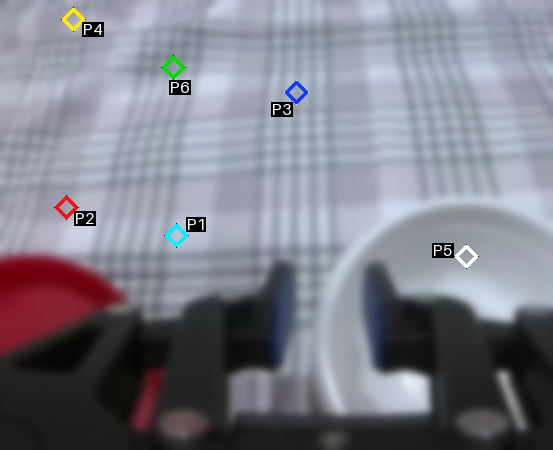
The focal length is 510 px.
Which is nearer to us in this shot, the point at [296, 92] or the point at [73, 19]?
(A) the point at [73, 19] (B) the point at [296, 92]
B
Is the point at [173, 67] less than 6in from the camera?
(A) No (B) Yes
A
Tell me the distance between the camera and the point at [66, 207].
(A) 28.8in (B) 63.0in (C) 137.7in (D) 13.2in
D
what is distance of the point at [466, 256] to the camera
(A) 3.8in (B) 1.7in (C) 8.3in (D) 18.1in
C
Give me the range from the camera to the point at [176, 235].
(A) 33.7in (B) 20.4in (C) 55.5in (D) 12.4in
D
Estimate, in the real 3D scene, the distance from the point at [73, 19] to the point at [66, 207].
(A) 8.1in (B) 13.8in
A
